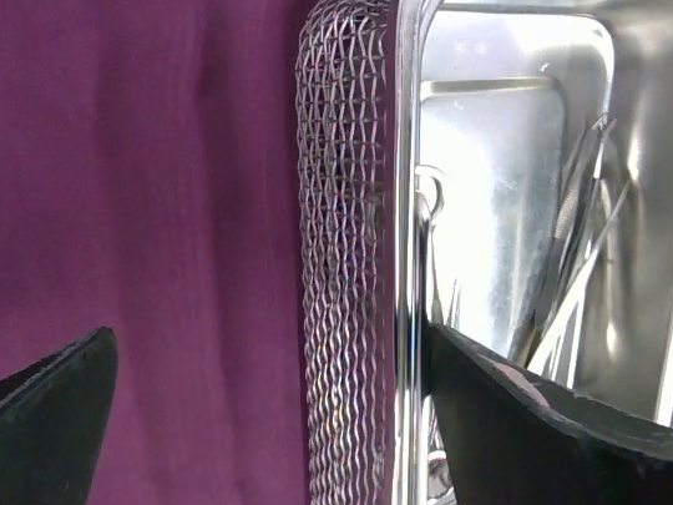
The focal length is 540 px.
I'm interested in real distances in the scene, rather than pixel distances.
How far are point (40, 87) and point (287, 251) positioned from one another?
3.71 inches

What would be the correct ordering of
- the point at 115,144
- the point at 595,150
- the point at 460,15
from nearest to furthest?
the point at 115,144 → the point at 460,15 → the point at 595,150

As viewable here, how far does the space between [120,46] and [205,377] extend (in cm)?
11.1

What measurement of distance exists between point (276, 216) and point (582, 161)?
0.154m

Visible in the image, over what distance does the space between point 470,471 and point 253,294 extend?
0.099m

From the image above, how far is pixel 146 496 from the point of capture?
185 mm

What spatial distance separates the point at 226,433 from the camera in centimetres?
19.7

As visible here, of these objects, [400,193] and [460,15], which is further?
[460,15]

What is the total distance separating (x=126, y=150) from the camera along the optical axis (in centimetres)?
15.7

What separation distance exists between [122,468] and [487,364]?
0.134 metres

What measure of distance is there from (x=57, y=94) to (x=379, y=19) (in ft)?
0.292

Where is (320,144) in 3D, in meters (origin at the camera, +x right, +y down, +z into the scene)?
(-0.005, -0.033, 0.169)

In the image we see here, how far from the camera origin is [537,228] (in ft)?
0.850

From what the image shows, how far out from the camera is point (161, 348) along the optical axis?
176mm

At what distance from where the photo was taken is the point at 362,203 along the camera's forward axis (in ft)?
0.483

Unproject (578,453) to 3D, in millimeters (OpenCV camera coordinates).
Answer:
(33, 28, 78)

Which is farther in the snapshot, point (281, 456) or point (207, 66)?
point (281, 456)

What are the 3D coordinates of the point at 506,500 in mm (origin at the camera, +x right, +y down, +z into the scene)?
(31, 45, 101)

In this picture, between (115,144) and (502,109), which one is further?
(502,109)

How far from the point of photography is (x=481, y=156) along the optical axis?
0.230 m

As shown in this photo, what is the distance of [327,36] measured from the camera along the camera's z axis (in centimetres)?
16.0

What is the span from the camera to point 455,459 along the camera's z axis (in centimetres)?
12.6

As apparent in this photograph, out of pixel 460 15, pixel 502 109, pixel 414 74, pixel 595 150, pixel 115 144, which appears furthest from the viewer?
pixel 595 150
